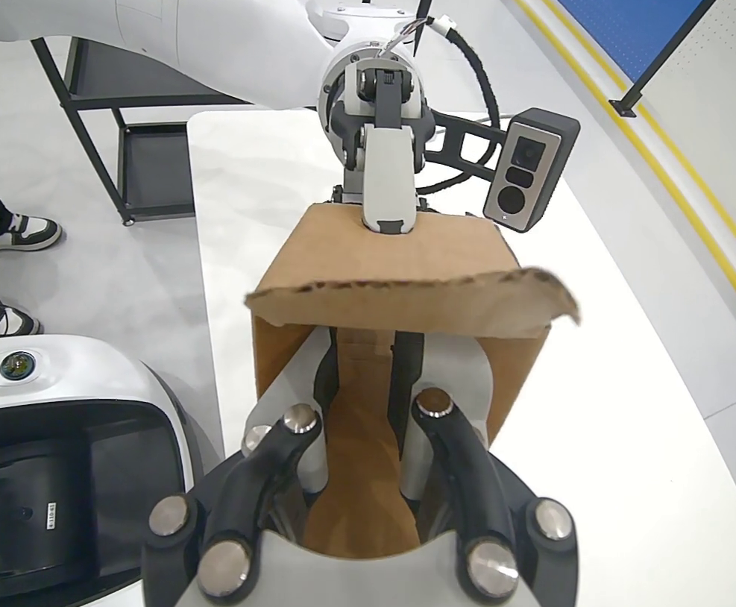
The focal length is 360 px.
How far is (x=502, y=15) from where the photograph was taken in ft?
5.900

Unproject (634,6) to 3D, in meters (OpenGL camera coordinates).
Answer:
(1.144, 1.278, -1.413)

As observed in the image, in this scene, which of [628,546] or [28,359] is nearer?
[628,546]

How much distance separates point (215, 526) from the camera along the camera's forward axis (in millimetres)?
63

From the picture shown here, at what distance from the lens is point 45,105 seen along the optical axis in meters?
1.083

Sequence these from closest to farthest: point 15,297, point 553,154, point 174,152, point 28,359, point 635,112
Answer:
1. point 553,154
2. point 28,359
3. point 15,297
4. point 174,152
5. point 635,112

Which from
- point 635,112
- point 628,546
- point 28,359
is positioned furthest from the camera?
point 635,112

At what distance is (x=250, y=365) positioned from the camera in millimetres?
377

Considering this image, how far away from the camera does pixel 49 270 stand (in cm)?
85.6

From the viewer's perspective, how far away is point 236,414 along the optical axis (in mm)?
353

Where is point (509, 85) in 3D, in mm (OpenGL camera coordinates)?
(620, 947, -1537)

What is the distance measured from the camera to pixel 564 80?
1.637m

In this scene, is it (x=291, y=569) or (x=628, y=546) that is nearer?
(x=291, y=569)

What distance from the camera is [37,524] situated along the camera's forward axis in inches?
19.53

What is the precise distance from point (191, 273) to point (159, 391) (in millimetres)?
405

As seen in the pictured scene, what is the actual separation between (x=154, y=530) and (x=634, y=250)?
5.194 feet

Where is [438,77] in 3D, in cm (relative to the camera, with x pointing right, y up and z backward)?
(29.6, 94.1, -148.9)

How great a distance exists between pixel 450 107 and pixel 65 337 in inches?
56.53

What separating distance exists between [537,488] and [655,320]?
43.95 inches

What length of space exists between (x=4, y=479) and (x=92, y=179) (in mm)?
791

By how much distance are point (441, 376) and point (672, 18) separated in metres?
2.073

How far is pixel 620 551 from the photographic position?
14.21 inches

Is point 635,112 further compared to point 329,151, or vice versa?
point 635,112
